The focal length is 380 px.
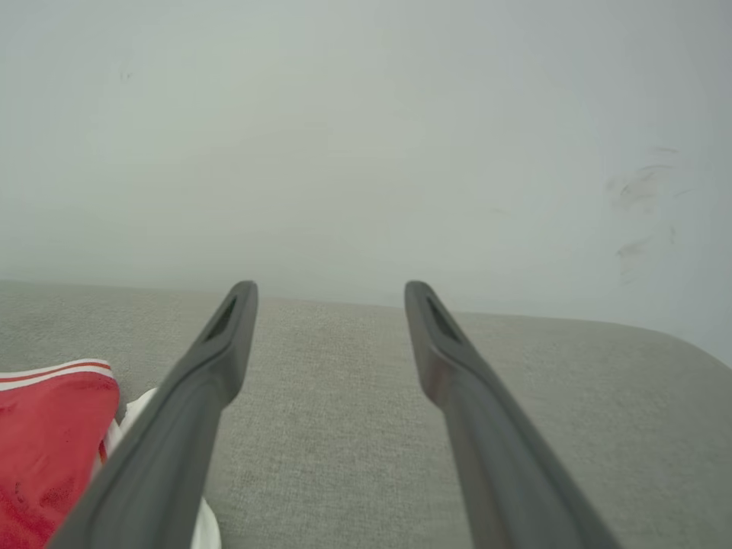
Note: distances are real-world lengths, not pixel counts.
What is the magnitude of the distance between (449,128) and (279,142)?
0.238 meters

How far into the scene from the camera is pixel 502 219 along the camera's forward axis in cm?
57.0

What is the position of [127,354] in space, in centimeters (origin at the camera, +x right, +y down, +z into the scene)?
(-21.1, 7.1, 30.9)

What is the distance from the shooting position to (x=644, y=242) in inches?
22.71

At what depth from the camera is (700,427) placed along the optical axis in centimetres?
29.7

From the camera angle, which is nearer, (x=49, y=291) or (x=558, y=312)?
(x=49, y=291)

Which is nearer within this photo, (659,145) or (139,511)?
(139,511)

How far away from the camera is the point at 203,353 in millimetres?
81

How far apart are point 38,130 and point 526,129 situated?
73.4cm

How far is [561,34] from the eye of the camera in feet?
1.546

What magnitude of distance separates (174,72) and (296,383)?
473 mm

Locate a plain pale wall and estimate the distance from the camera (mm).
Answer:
[328, 137], 525 mm

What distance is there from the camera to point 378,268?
0.607 m

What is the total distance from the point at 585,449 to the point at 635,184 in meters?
0.429

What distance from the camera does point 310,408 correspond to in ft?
0.892

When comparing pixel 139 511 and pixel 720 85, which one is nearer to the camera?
pixel 139 511

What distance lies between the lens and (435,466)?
0.789 ft

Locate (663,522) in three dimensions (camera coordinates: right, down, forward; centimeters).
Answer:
(17.1, 14.3, 22.3)
